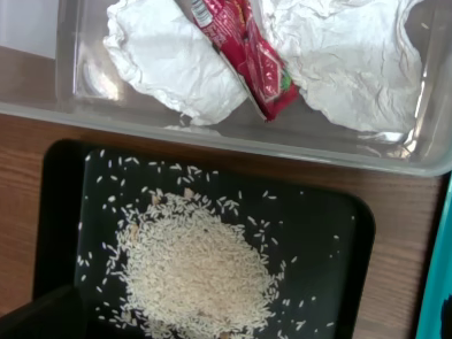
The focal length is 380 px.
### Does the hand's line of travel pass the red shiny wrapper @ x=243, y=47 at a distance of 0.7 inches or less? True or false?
False.

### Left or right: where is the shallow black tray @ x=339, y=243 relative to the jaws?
Going by the photo, right.

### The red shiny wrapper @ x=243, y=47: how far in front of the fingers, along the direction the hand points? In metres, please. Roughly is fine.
Around 0.21 metres forward.

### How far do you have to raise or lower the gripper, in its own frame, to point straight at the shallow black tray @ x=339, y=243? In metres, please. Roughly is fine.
It's 0.11 metres down in the gripper's frame.

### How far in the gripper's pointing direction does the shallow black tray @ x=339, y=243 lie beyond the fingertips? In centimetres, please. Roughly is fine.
Still 18 centimetres.

